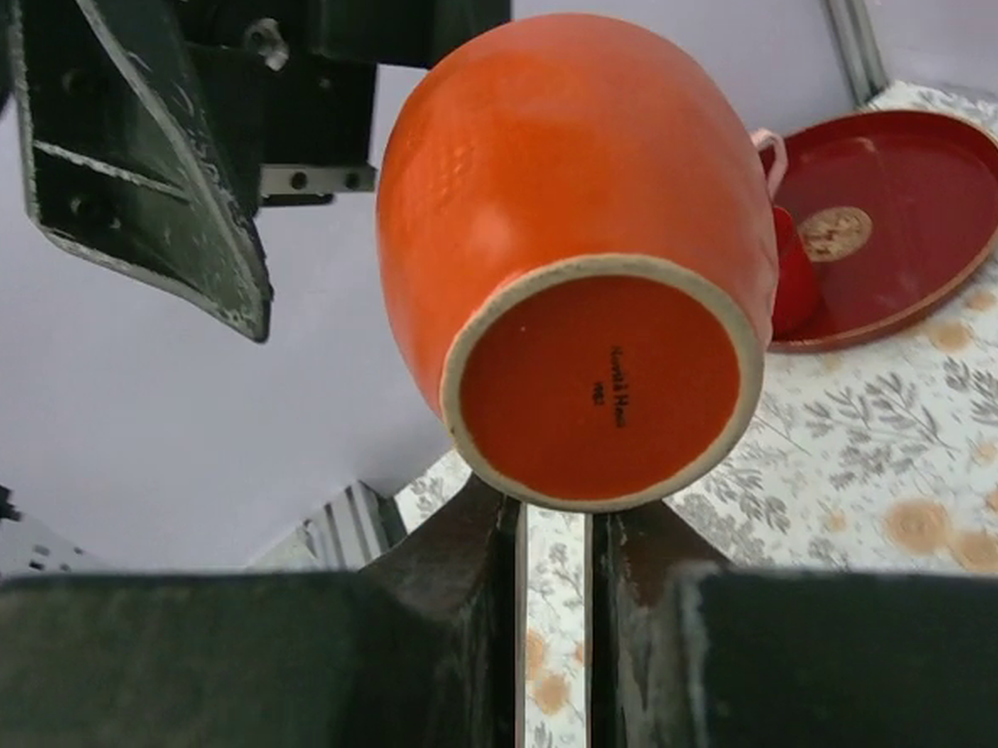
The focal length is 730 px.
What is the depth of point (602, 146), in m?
0.086
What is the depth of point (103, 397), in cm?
67.8
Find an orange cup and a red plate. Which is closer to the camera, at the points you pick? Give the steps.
Orange cup: pixel (578, 228), depth ≈ 7.8 cm
Red plate: pixel (895, 191), depth ≈ 67.8 cm
Comparison: 7.8 < 67.8
Closer to the camera: orange cup
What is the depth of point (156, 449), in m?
0.722
